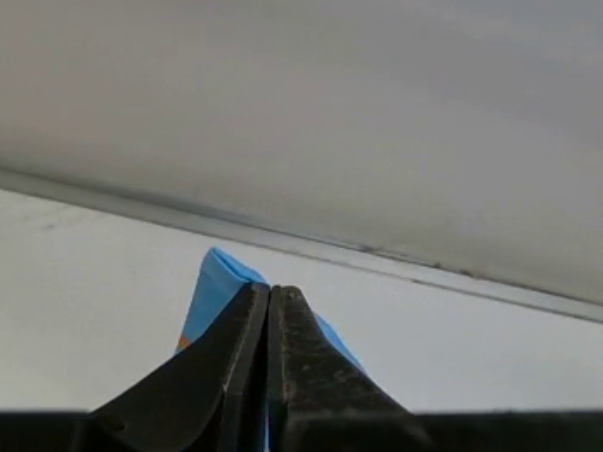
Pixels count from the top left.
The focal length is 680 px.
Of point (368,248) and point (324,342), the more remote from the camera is point (368,248).
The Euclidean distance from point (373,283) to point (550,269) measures two hundred seventeen millimetres.
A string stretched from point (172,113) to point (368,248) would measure two hundred seventy millimetres.
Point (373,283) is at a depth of seven hundred thirty-six millimetres.
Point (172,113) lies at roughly six hundred thirty-four millimetres from the camera.
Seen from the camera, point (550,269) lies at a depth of seven hundred eighty-seven millimetres.
